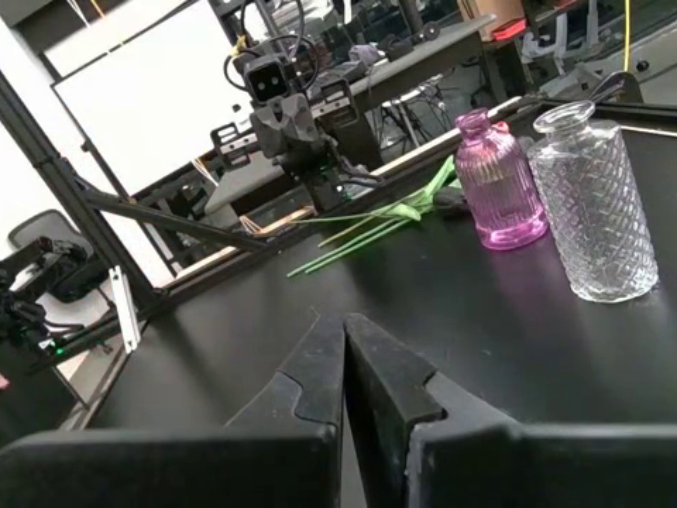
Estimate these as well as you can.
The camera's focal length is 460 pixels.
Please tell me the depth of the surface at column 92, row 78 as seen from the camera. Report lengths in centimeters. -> 314.0 cm
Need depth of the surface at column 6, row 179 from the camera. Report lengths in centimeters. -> 281.8 cm
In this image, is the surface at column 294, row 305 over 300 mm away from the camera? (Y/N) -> Y
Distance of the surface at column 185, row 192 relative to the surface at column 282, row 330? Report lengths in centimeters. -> 317.2 cm
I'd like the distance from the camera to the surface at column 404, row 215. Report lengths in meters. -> 0.631 m
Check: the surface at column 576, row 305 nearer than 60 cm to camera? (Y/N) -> Y
